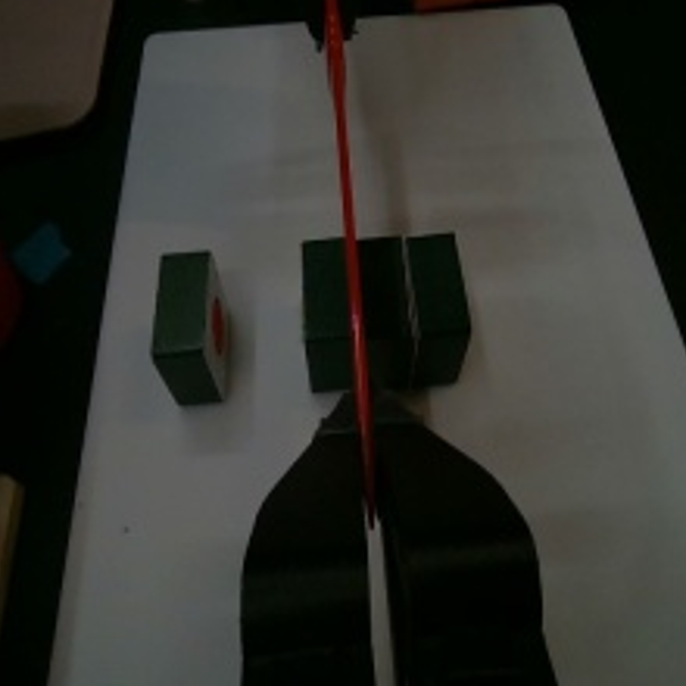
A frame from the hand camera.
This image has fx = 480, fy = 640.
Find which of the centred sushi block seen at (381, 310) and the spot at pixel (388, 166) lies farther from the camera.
The spot at pixel (388, 166).
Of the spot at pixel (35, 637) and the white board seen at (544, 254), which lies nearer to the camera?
The spot at pixel (35, 637).
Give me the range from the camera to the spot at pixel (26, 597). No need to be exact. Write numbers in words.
Seventeen centimetres.
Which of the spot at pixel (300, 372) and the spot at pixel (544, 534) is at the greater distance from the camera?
The spot at pixel (300, 372).
